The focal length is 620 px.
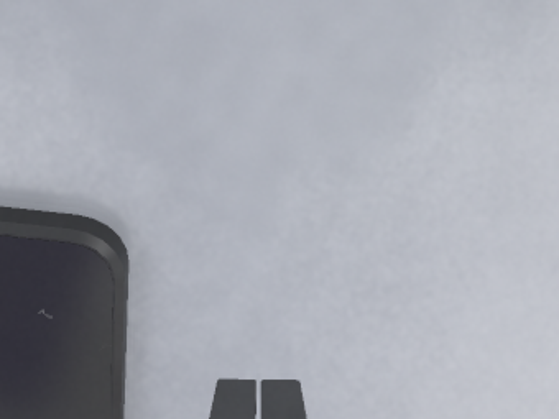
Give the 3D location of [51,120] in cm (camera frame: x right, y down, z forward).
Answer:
(-4.0, -1.6, 10.9)

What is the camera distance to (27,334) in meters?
0.124

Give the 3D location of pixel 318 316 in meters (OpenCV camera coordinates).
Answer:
(0.008, 0.023, 0.135)

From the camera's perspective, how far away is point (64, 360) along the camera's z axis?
128mm

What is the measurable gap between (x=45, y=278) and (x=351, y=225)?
6.0 centimetres

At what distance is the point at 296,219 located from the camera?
12.2 centimetres

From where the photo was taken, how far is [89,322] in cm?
12.3

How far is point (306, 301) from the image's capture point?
0.436 ft

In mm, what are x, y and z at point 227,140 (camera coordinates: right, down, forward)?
(-9, -12, 113)

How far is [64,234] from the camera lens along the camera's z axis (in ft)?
0.372

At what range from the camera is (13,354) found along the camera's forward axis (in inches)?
5.00

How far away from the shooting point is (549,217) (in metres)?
0.124

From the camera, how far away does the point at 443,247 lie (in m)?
0.127

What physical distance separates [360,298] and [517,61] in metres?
0.056
